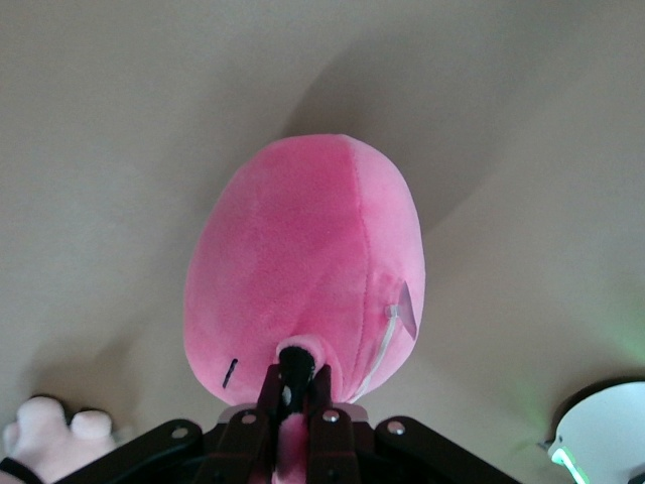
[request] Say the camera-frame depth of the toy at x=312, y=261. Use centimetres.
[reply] Approx. 16.4 centimetres.
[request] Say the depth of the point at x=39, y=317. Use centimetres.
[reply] Approx. 38.0 centimetres.
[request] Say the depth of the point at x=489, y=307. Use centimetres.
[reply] Approx. 39.9 centimetres.
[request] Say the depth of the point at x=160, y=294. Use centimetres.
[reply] Approx. 37.3 centimetres.
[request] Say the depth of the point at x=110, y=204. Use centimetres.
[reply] Approx. 32.3 centimetres.
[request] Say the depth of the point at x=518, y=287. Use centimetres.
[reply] Approx. 38.8 centimetres.
